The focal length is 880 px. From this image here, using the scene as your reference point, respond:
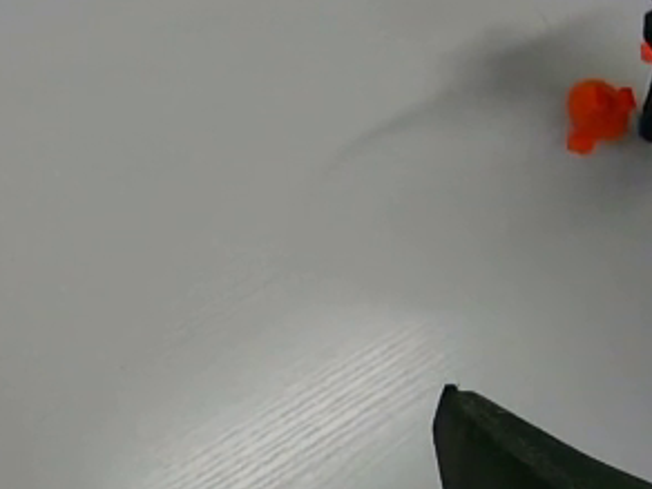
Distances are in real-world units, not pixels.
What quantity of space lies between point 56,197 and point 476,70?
31.0 cm

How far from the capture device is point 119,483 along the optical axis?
0.45 m

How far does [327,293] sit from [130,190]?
0.13 meters

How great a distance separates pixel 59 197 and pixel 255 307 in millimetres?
132

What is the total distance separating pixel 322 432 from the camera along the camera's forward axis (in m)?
0.49

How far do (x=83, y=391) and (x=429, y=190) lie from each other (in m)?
0.26

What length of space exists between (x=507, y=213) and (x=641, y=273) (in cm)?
9.9

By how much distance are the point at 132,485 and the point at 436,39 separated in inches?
14.85

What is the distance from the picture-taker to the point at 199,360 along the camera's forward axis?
488mm

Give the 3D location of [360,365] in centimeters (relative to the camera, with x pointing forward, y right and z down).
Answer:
(51.7, 1.9, 7.1)

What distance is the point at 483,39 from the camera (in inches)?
25.72

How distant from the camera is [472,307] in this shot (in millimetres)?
557

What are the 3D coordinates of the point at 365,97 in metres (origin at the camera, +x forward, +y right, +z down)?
(0.600, 0.025, -0.098)

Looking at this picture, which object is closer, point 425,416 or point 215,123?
point 425,416

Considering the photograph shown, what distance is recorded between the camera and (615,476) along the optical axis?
0.10 metres

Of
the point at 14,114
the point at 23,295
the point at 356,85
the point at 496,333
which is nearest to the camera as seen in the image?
the point at 23,295

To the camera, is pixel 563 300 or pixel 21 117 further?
pixel 563 300

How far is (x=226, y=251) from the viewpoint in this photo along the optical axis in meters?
0.52

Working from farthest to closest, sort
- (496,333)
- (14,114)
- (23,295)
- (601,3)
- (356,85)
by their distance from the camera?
(601,3)
(356,85)
(496,333)
(14,114)
(23,295)

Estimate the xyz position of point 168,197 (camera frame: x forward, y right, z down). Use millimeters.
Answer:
(525, -95, -28)

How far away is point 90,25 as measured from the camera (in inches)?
22.00

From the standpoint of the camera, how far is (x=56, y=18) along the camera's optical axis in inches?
21.77

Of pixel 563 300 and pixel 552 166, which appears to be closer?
pixel 563 300
